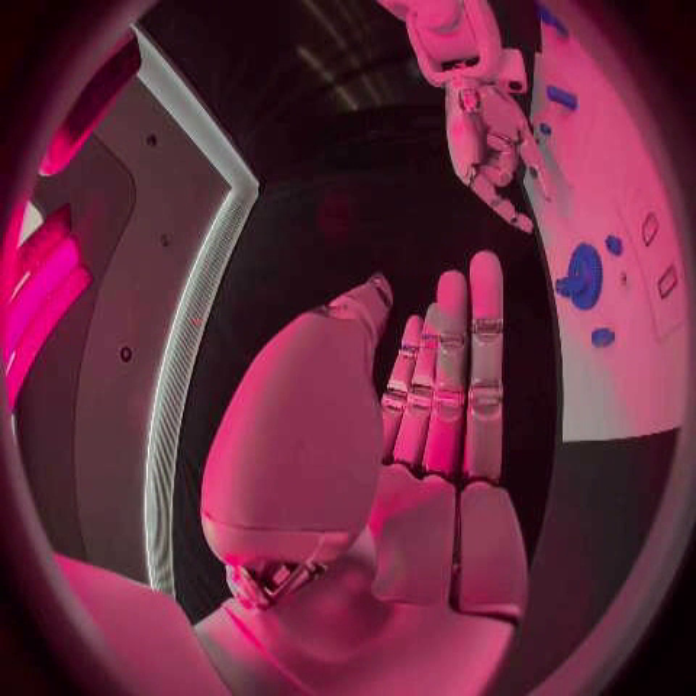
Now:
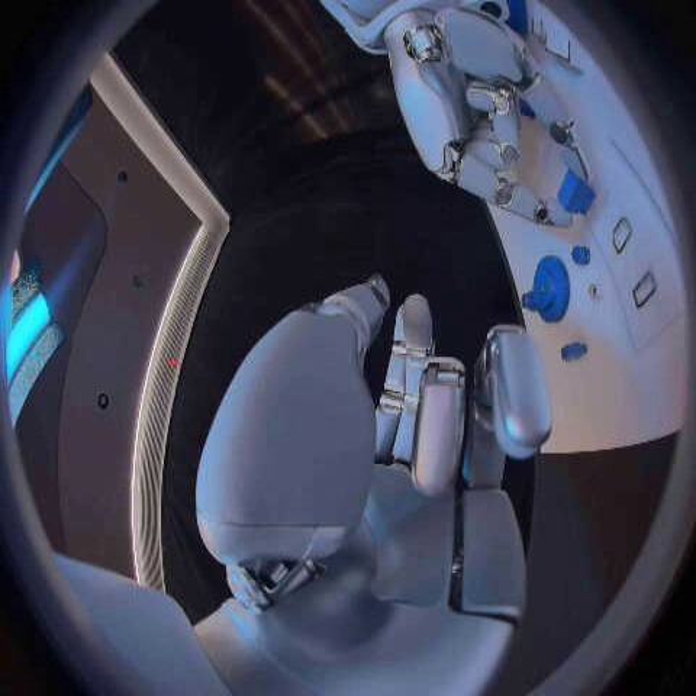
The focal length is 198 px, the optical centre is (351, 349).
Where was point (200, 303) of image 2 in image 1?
[227, 266]
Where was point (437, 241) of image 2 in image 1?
[470, 223]
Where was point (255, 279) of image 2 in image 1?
[284, 245]
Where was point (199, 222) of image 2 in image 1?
[228, 187]
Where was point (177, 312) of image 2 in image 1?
[203, 274]
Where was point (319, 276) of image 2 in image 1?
[349, 246]
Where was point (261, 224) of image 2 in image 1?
[291, 191]
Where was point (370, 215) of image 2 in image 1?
[403, 190]
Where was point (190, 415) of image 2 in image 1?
[212, 374]
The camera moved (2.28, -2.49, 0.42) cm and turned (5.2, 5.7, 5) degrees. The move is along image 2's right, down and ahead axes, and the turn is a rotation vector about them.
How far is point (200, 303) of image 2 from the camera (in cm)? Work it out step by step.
Same point in image 1: (227, 266)
Lens distortion: too large to triangulate
Depth by eye: about 119.4 cm
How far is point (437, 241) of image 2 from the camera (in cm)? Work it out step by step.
Same point in image 1: (470, 223)
Lens distortion: too large to triangulate
Depth by eye: about 77.6 cm
